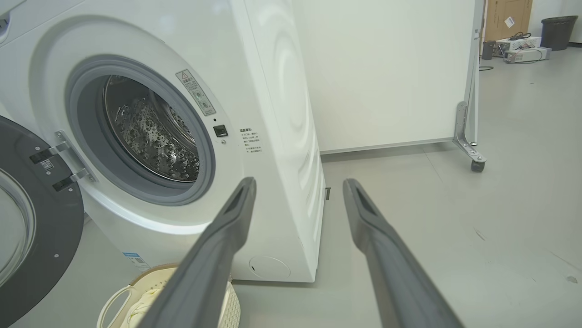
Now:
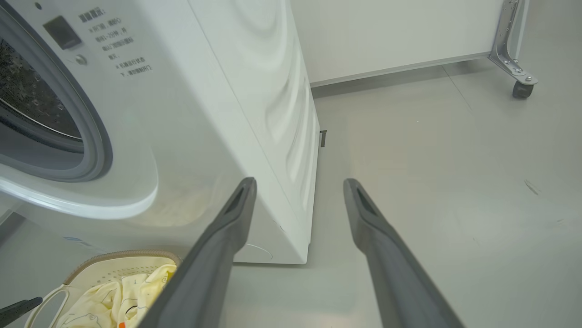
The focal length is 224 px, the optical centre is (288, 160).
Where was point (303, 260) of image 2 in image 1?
[313, 279]
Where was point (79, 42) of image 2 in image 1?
[226, 135]
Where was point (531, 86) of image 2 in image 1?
[482, 163]
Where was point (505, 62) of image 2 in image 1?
[464, 145]
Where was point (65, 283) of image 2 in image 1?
[131, 284]
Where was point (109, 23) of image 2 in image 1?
[252, 133]
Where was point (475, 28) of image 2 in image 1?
[440, 121]
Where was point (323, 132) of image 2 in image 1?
[327, 188]
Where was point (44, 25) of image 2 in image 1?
[213, 127]
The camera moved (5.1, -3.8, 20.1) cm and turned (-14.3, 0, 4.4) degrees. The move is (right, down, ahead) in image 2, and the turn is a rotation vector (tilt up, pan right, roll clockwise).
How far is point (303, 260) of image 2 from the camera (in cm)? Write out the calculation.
Same point in image 1: (313, 279)
Lens distortion: small
With the camera's turn undone = (313, 279) rotated by (14.3, 0, -4.4) degrees = (317, 213)
Shift in y = 213 − 260 = -47 px
Pixels from centre = 213 − 160 = 53 px
Depth = (focal length × move down − pixels from centre × move ahead) ÷ shift = (224 × (-3.8) − 53 × 20.1) ÷ (-47) = (-851.2 − 1065.3) ÷ (-47) = -1916.5 ÷ (-47) = 40.8 cm
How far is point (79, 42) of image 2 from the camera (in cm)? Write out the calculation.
Same point in image 1: (226, 135)
Lens distortion: too large to triangulate
Depth by eye ≈ 17.2 cm
